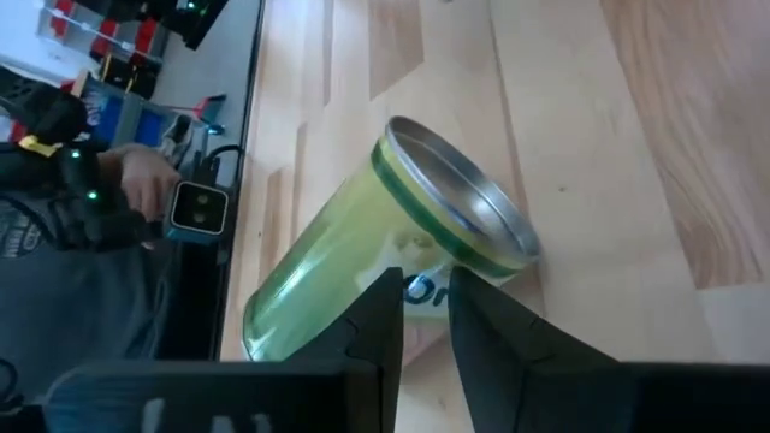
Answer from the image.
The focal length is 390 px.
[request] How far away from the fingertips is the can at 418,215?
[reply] About 2.0 centimetres
